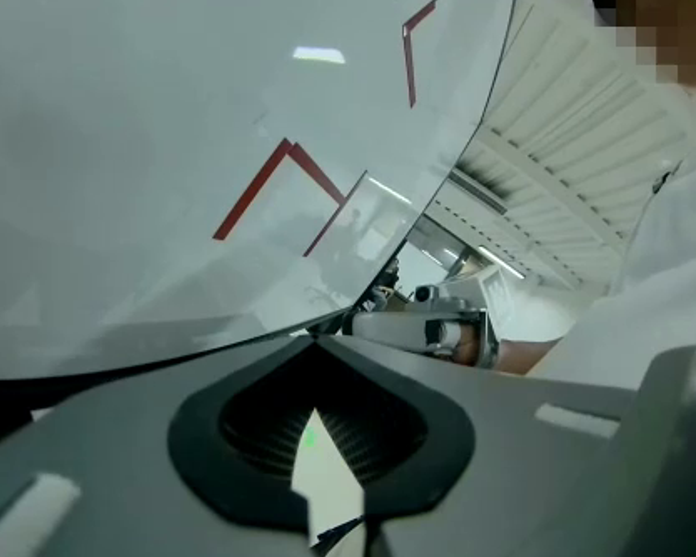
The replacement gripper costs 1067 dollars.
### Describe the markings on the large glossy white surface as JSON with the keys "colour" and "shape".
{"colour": "red", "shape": "angled strips, some meeting at corners"}

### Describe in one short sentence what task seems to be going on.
Someone seems to be using a hand-held device at a glossy white surface with tape-like markings, but the exact task isn't clear.

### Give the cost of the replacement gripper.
1067 dollars

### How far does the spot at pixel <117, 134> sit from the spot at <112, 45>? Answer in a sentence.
It comes to 1.3 in.

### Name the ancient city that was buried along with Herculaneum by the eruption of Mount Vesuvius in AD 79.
Pompeii

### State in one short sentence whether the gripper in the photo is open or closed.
It isn't clear from this view whether the gripper is open or closed.

